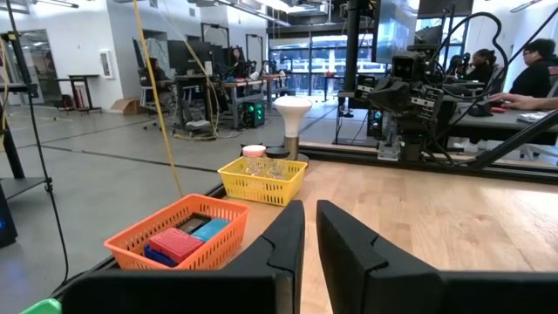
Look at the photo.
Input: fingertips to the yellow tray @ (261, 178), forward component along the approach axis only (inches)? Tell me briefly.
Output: Still 15.0 inches.
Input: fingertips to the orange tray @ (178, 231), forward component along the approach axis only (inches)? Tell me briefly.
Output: Still 8.2 inches.
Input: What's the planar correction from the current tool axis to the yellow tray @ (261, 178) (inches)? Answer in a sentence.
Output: The gripper should go 1.9 inches left and 6.0 inches down.
